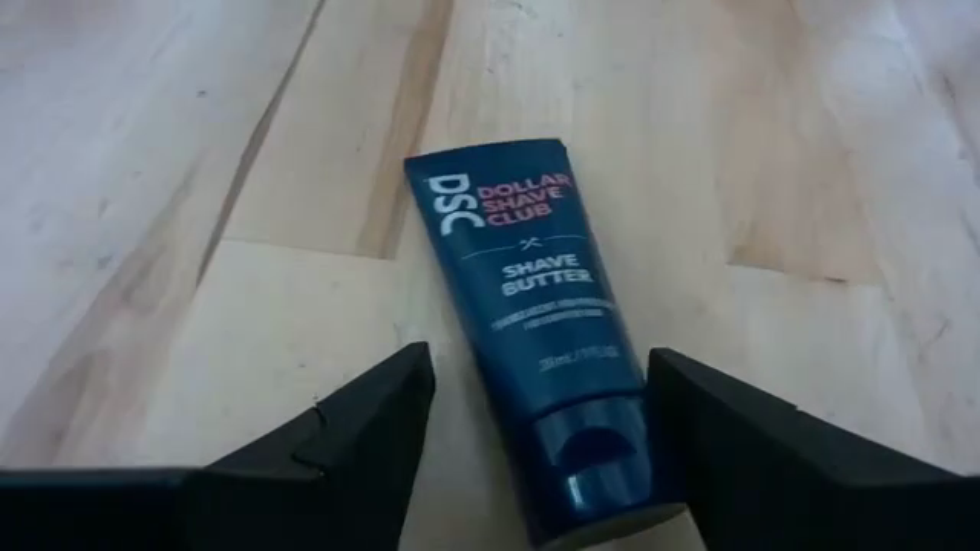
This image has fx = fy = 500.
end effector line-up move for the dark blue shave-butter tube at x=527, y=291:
Left 4 mm and up 21 mm.
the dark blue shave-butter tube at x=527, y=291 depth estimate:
96 mm.
